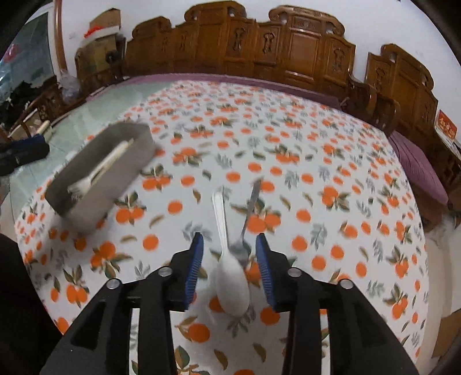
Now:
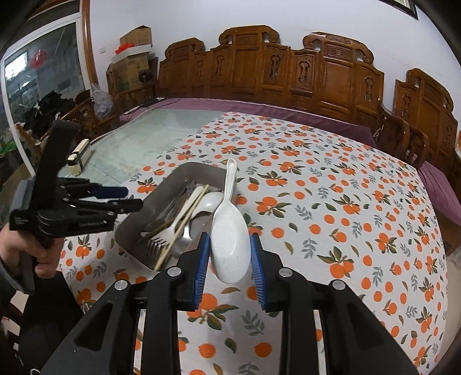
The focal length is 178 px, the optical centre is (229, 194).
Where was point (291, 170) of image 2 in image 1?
[222, 123]
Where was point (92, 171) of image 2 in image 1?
[50, 149]
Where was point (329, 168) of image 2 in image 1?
[268, 121]
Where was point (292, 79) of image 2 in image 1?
[255, 50]
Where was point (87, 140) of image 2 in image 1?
[48, 122]
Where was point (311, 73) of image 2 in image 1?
[275, 44]
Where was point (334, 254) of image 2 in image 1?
[255, 205]
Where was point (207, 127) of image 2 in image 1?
[153, 95]
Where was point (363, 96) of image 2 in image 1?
[331, 66]
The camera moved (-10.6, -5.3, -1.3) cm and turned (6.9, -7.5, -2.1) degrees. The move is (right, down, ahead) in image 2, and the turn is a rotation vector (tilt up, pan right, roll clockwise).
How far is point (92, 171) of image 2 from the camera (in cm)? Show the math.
Match in image 1: (50, 149)
Lens distortion: too large to triangulate
Estimated depth: about 47.5 cm
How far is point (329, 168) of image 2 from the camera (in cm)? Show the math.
Match in image 1: (268, 121)
Lens distortion: too large to triangulate
Estimated depth: about 39.7 cm
